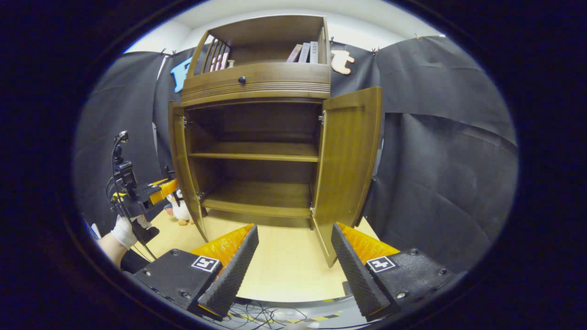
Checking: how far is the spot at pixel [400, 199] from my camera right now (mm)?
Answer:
642 mm
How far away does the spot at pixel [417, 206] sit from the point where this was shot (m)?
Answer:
0.498 m
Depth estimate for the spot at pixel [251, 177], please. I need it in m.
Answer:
0.737 m
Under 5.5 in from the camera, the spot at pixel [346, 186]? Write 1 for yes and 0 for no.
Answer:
0
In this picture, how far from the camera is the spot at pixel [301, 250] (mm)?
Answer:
412 mm
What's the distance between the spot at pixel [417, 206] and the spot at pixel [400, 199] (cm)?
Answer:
14.5 cm
